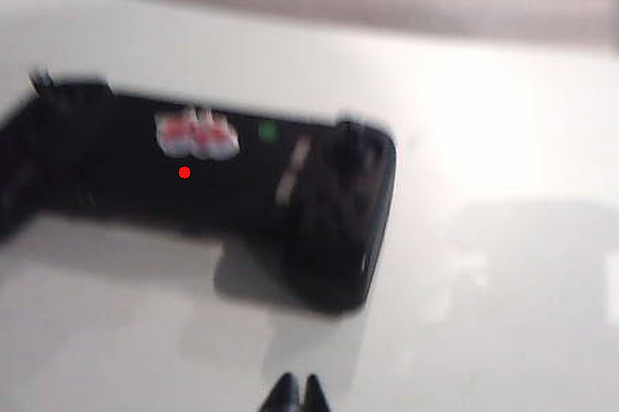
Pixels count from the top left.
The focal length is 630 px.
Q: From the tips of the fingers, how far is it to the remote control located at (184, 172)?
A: 24.4 cm
